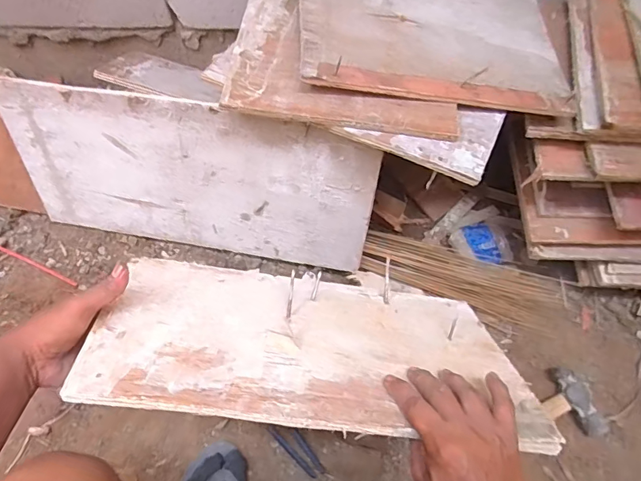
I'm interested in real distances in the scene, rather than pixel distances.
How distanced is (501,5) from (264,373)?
741mm

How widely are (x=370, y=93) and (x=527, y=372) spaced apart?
56.0 centimetres

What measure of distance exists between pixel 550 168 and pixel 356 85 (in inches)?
13.25

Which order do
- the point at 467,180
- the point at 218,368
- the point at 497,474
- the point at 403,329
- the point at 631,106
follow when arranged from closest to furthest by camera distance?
the point at 497,474 < the point at 218,368 < the point at 403,329 < the point at 467,180 < the point at 631,106

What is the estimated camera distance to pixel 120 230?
919 mm

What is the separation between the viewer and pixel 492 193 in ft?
3.23

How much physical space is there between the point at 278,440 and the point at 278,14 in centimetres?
70.9

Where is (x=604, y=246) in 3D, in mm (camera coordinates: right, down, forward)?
(481, 11, 797)

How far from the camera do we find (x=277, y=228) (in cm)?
83.8

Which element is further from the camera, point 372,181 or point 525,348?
point 525,348

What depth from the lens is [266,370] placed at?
16.35 inches

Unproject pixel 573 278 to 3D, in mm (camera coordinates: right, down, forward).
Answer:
(492, 76, 909)

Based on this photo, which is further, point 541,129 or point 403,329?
point 541,129

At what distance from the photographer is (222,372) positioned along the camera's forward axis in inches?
15.75

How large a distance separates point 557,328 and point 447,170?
440 mm

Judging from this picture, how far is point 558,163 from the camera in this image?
2.398ft

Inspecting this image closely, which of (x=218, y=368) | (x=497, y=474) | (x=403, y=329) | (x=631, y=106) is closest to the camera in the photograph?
(x=497, y=474)

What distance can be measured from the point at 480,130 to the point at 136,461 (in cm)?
75.4

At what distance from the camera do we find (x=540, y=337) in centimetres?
84.5

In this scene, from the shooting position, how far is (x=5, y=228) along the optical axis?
3.058 ft

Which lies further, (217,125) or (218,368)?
(217,125)

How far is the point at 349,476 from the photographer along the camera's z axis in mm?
809

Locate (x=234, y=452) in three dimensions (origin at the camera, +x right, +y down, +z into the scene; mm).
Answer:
(-146, 357, 731)
